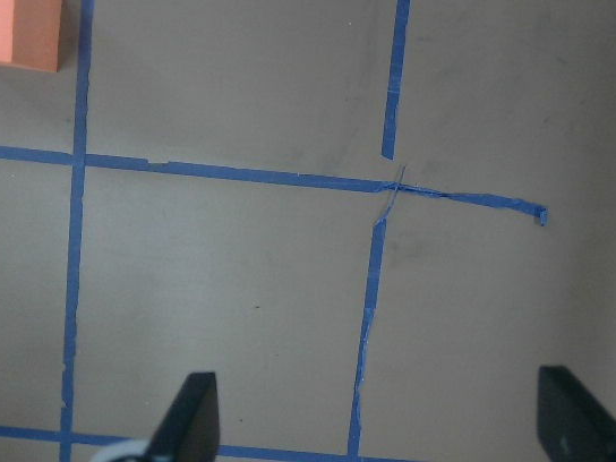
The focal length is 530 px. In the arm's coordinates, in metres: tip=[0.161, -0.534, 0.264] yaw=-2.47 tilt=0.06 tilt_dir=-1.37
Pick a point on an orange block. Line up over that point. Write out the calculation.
Orange block: pixel (14, 6)
Spot straight below the gripper: (344, 245)
Gap right in the image ~ -0.219 m
Gap up in the image ~ 0.178 m
Image right, in the arm's axes = (cos(yaw), sin(yaw)) = (cos(-2.47), sin(-2.47)) = (-0.783, -0.622)
Image up, in the arm's axes = (-sin(yaw), cos(yaw)) = (0.622, -0.783)
Move = gap right * image right + gap up * image up = -0.219 * (-0.783, -0.622) + 0.178 * (0.622, -0.783) = (0.282, -0.003) m
New position = tip + move = (0.161, -0.534) + (0.282, -0.003) = (0.443, -0.537) m
Distance to move = sqrt(0.282**2 + (-0.003)**2) = 0.282 m
Already lined up (within 0.02 m)? 0.282 >= 0.02, so no
